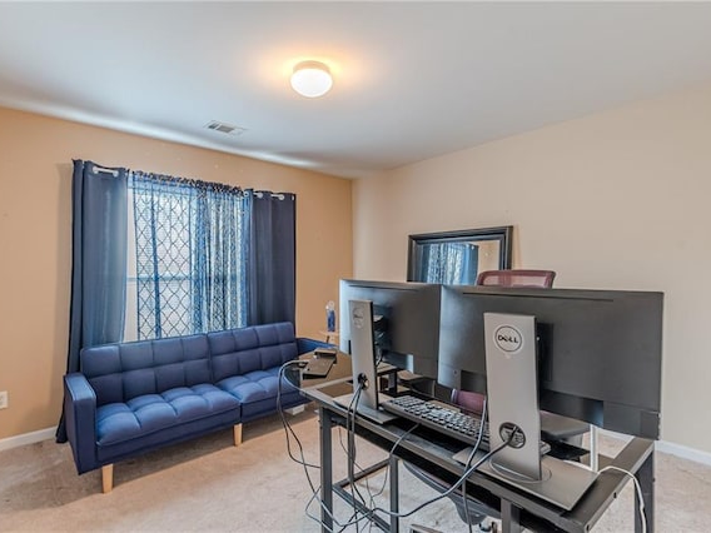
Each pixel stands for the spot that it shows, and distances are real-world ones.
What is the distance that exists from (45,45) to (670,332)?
13.8 ft

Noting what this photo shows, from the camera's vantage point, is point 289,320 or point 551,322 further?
point 289,320

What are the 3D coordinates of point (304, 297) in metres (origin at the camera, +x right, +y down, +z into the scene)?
(-0.60, 0.36, 4.35)

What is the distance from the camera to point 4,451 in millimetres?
2548

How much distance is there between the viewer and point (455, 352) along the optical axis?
1.18 metres

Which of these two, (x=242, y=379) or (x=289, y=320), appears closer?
(x=242, y=379)

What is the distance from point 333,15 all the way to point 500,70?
1109 millimetres

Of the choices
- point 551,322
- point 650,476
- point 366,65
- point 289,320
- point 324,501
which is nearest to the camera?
point 551,322

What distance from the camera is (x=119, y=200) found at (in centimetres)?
295

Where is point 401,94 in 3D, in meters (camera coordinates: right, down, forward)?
(0.31, -1.17, 2.55)

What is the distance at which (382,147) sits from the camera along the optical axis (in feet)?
12.0

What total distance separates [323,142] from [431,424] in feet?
9.19

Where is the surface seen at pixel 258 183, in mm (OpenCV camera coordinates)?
(-1032, -881, 3920)

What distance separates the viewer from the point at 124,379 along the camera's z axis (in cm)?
266

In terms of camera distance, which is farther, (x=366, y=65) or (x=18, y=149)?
(x=18, y=149)

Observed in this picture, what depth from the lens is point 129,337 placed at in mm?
3086

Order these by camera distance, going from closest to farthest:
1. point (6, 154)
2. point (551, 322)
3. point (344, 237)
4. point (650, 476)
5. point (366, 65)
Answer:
point (551, 322), point (650, 476), point (366, 65), point (6, 154), point (344, 237)

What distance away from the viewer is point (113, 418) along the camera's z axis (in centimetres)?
225

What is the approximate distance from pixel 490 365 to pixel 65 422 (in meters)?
3.01

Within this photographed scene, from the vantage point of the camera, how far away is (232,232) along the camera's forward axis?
11.8ft

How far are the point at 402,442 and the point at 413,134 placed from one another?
2.74 metres

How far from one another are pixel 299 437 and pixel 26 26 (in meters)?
2.94

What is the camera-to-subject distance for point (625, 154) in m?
2.82
